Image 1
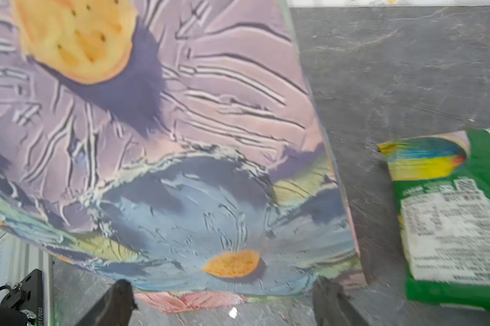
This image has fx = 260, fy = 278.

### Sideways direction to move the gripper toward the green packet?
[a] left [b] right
b

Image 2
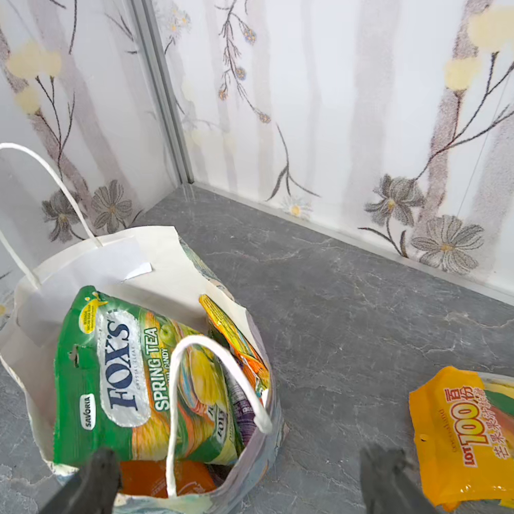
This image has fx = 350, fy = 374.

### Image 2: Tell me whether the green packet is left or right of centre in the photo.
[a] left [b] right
a

